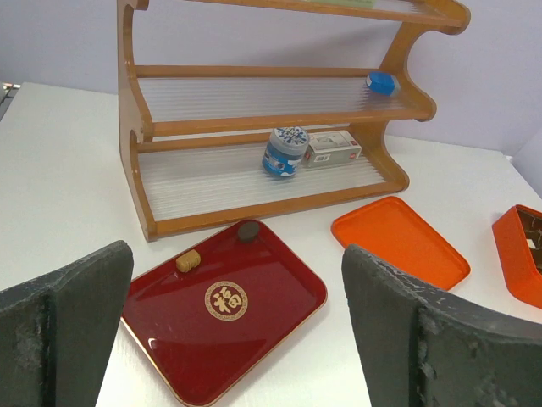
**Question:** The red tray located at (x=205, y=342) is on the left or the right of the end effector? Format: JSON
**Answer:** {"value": "left"}

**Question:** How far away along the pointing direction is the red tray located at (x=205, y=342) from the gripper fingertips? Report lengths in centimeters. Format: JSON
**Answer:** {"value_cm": 6.4}

